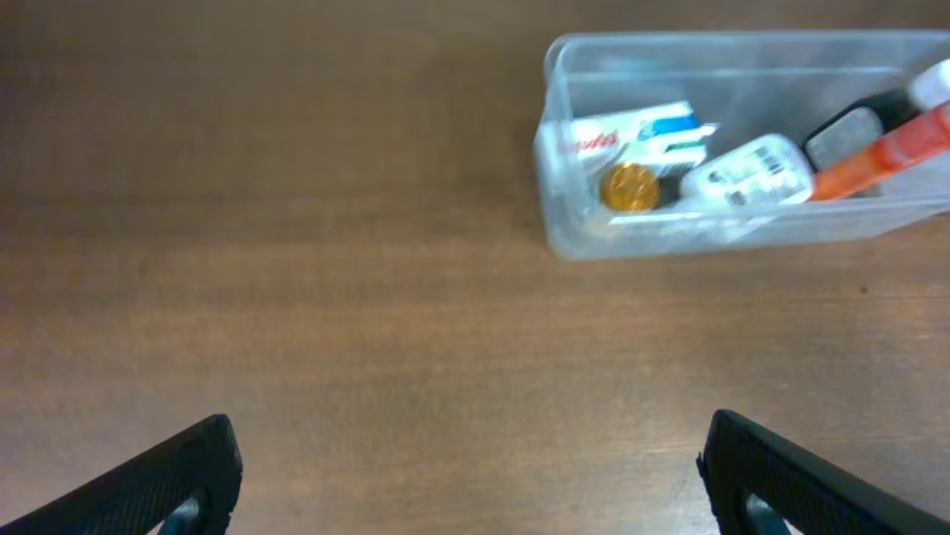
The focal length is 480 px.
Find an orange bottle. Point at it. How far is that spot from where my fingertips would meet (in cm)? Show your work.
Where the fingertips would meet: pixel (470, 439), depth ≈ 9.5 cm
Orange bottle: pixel (918, 140), depth ≈ 31.2 cm
Ahead = object depth - fingertip depth = 31.2 - 9.5 = 21.7 cm
Right of the fingertips ≈ 29.0 cm
Down from the fingertips ≈ -11.7 cm
Total distance = sqrt(ahead^2 + right^2 + down^2) = sqrt(21.7^2 + 29.0^2 + (-11.7)^2) = 38.1 cm
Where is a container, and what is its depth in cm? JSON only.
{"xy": [763, 82], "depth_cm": 37.0}
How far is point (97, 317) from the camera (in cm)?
32.3
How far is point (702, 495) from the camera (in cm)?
33.0
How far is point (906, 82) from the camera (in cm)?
37.5
